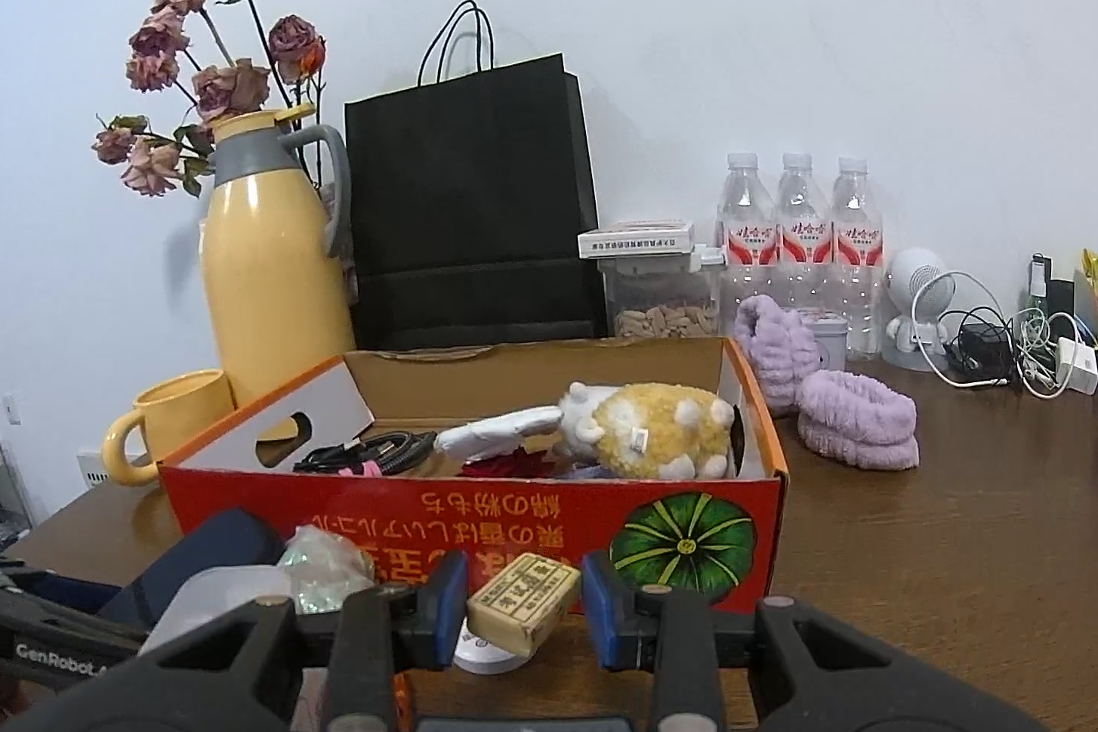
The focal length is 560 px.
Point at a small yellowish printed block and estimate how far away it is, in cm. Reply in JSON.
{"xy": [521, 604], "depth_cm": 12.7}
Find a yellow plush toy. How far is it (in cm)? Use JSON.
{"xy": [646, 438], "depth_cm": 26.9}
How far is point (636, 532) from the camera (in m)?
0.216
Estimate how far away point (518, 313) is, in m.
0.550
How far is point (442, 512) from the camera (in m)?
0.234
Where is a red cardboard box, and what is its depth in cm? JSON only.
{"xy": [449, 514], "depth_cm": 23.3}
